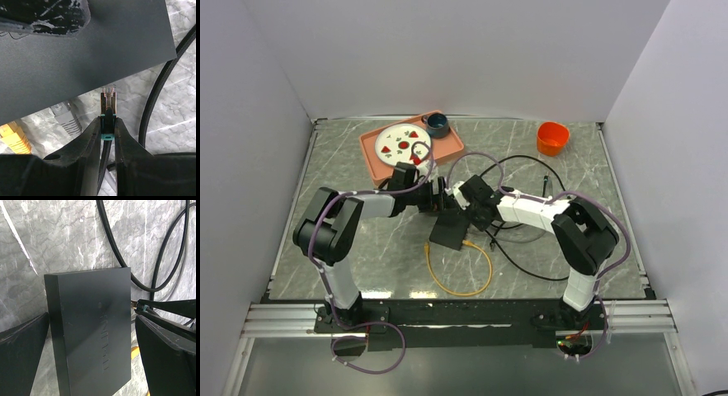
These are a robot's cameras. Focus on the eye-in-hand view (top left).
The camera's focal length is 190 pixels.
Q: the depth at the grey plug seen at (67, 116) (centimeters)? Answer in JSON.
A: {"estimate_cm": 14.1}
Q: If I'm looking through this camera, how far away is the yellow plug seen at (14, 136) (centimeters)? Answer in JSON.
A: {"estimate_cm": 14.5}
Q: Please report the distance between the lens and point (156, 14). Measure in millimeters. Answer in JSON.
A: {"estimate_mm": 104}
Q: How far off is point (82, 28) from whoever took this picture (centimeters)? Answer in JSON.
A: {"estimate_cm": 6.7}
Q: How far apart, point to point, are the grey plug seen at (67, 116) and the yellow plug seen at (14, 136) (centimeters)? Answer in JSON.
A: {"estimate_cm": 4.2}
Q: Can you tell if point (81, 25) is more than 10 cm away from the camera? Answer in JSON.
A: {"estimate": false}
